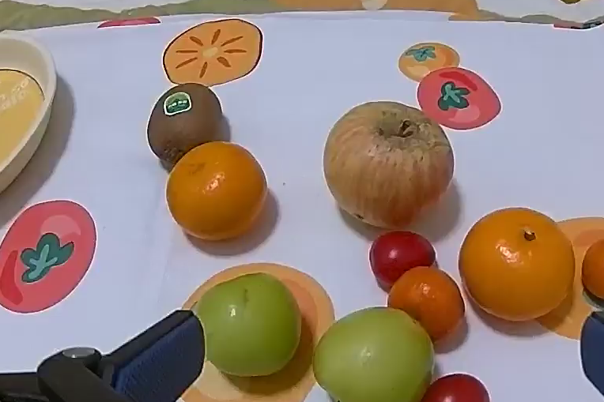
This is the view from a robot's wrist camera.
Operator: Trading the positions of the kiwi and the apple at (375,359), which of them, the apple or the kiwi, moves to the right?
Robot: the kiwi
Operator: Should I advise someone starting from the apple to search to the left in the image for the orange at (516,259)?
Robot: no
Operator: Viewed in portrait after an anticlockwise quarter-turn, does the kiwi lie toward the top or bottom?
Robot: bottom
Operator: With 12 o'clock as straight ahead, which is closer to the direction of the orange at (516,259) for a viewer in front of the camera looking back at it: 9 o'clock or 3 o'clock?
Robot: 9 o'clock
